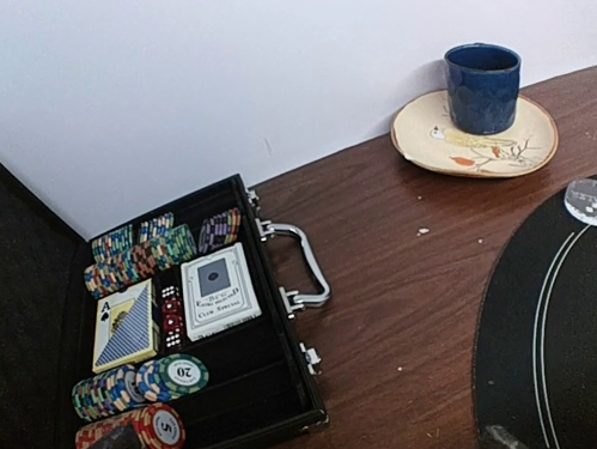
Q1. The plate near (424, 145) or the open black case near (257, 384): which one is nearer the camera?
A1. open black case

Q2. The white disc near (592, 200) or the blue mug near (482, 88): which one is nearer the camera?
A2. white disc

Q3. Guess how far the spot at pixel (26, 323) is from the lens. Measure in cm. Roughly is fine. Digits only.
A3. 30

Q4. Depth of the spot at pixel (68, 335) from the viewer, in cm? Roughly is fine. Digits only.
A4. 33

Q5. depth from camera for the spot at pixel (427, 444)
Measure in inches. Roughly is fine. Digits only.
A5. 9

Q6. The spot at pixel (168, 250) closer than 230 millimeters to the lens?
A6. no

